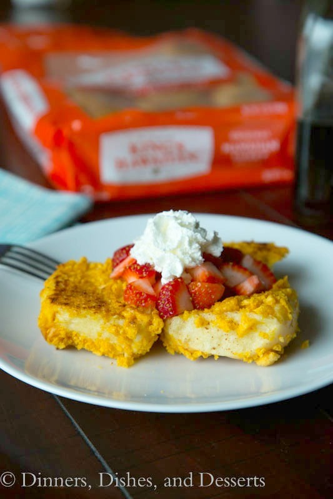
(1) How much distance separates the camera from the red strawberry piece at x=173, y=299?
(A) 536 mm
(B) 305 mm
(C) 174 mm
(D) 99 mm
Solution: (A) 536 mm
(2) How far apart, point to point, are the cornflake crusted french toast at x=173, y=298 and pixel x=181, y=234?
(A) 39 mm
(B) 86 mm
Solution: (A) 39 mm
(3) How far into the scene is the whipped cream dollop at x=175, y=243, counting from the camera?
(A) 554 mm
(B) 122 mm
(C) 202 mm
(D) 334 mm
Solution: (A) 554 mm
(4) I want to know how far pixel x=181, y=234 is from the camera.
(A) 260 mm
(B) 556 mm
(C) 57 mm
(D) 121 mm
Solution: (B) 556 mm
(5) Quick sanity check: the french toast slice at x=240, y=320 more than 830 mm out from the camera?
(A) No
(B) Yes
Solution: (A) No
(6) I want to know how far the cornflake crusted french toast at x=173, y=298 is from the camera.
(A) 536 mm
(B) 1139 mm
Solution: (A) 536 mm
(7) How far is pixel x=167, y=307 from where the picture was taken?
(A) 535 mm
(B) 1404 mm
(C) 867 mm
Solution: (A) 535 mm
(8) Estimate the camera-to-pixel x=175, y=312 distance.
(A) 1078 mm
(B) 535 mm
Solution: (B) 535 mm
